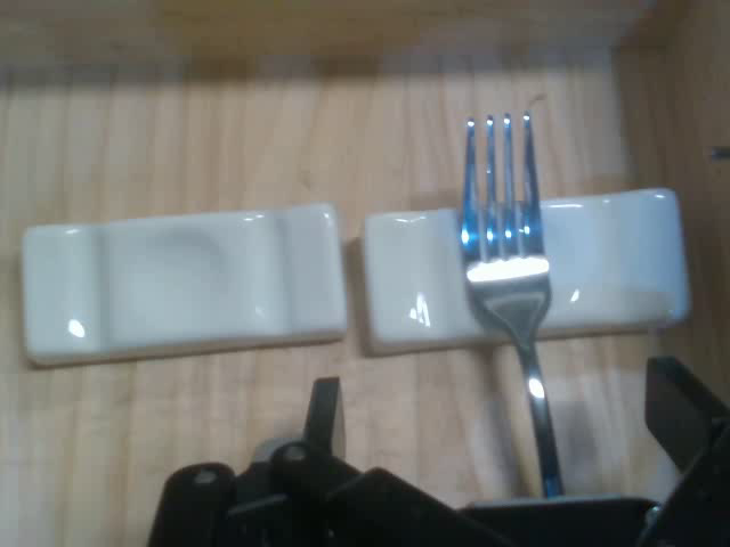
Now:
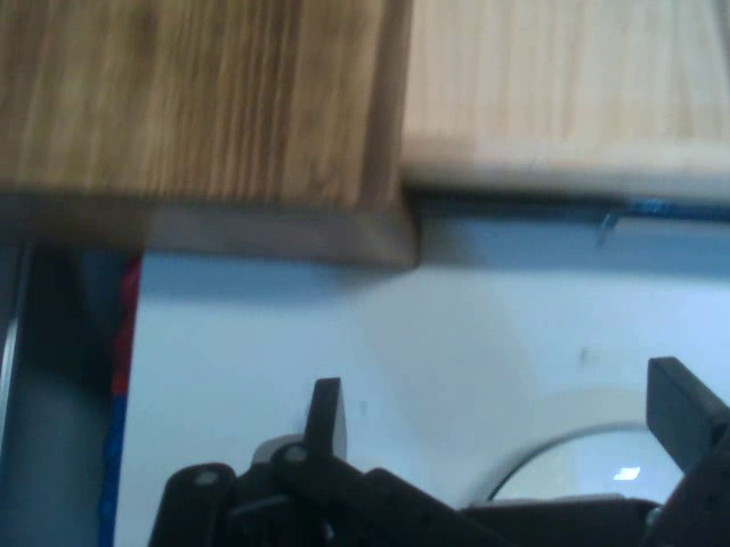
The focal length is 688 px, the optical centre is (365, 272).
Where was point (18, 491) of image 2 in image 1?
out of view
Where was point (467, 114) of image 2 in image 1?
out of view
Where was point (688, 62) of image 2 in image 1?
out of view
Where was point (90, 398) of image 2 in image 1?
out of view
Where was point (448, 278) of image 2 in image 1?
out of view
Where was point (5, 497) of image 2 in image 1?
out of view
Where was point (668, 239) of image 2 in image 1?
out of view
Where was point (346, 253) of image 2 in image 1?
out of view
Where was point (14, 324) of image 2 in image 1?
out of view
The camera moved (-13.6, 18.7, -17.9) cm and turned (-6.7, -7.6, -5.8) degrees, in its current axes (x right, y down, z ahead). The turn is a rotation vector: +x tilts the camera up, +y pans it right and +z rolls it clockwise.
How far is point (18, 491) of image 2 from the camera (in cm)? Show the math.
In image 1: out of view, so can't triangulate
Estimated depth ≈ 57.9 cm
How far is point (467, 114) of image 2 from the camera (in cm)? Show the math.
In image 1: out of view, so can't triangulate
Estimated depth ≈ 40.7 cm
